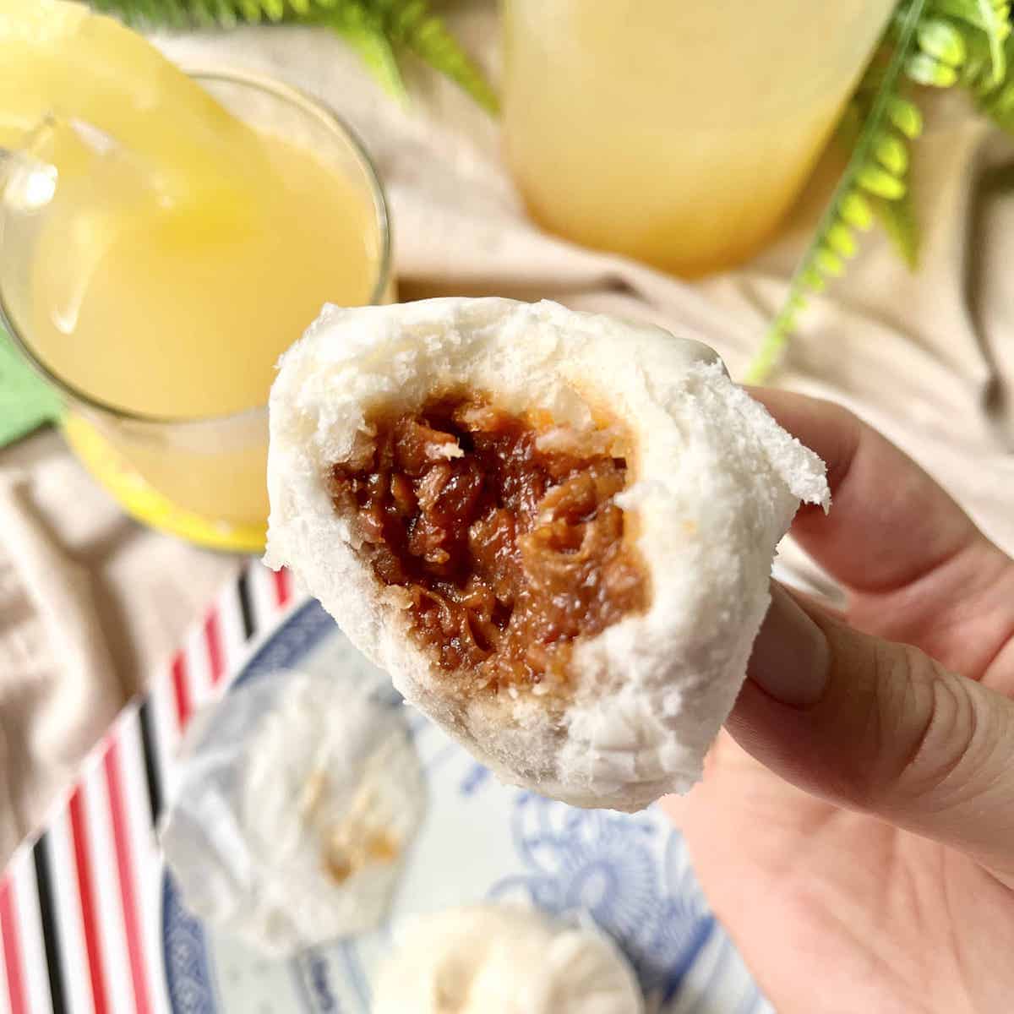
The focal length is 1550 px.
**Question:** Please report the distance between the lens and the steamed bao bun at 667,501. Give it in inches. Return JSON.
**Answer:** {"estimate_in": 6.4}

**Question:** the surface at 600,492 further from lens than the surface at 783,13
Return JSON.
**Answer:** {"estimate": false}

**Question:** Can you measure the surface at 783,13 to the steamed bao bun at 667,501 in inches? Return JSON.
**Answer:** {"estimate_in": 4.3}

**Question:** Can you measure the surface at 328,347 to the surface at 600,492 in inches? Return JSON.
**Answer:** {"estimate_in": 1.4}

